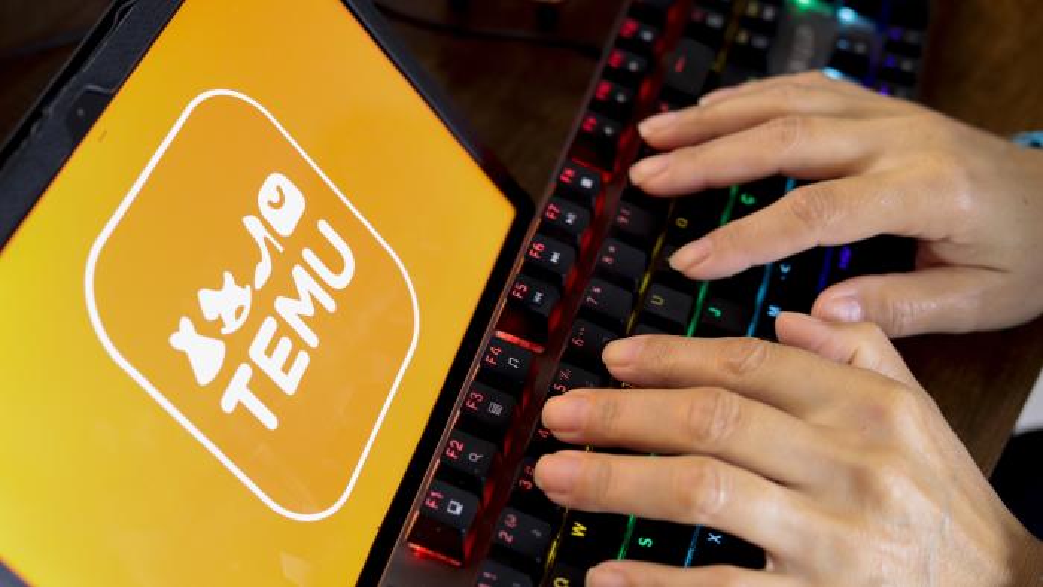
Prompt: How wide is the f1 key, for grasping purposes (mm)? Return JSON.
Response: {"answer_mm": 17}

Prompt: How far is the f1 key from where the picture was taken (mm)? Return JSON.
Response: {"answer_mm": 422}

